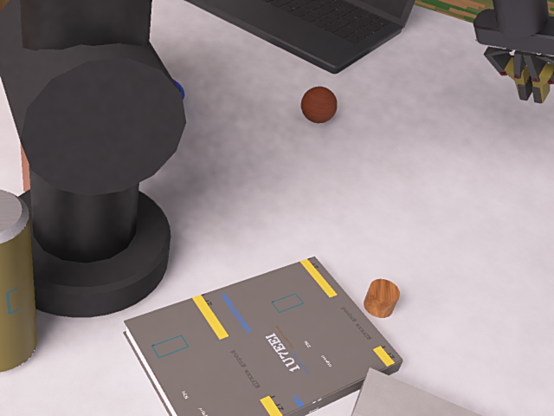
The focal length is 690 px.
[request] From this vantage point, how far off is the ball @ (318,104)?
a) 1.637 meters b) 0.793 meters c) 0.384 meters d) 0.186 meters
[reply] b
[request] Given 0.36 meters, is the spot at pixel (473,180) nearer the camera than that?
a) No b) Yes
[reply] a
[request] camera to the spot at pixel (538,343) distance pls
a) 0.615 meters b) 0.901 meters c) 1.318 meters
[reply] a
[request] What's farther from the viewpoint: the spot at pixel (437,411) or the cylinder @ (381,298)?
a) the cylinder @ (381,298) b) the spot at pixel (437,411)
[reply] a
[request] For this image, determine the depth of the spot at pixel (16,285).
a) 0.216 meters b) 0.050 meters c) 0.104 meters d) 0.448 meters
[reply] d
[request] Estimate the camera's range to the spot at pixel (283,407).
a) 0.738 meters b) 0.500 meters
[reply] b
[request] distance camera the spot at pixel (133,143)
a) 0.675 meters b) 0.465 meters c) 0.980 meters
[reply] b
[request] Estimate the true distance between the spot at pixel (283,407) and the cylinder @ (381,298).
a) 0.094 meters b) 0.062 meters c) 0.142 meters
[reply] c
